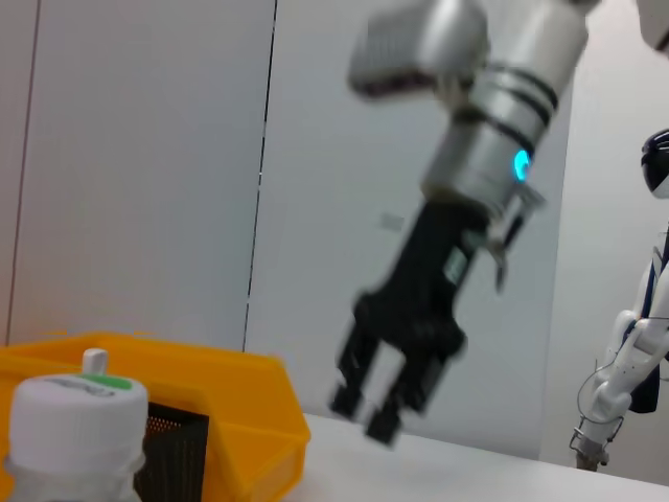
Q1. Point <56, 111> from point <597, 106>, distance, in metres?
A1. Straight line: 2.27 meters.

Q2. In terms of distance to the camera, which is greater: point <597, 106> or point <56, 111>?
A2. Point <597, 106> is more distant.

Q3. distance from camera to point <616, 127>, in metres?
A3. About 2.38 meters from the camera.

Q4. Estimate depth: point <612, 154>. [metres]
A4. About 2.38 meters from the camera.

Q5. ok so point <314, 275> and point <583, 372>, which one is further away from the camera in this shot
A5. It's point <583, 372>.

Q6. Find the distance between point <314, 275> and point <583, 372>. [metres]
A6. Around 1.87 meters, point to point.

